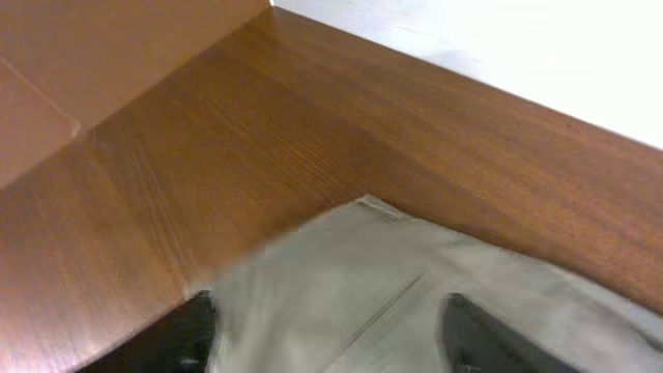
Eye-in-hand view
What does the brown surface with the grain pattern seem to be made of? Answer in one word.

Wood

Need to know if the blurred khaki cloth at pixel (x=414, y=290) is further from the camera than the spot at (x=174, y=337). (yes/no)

Yes

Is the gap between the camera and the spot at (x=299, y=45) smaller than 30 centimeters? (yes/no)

No

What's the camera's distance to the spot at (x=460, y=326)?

Approximately 8.2 centimeters

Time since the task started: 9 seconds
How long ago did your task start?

The task started 9 seconds ago.

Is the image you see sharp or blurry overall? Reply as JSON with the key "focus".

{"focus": "blurry"}

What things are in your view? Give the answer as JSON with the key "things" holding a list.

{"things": ["brown wood-grain surface", "greyish khaki cloth", "two dark gripper fingers", "plain tan-brown surface", "white area"]}

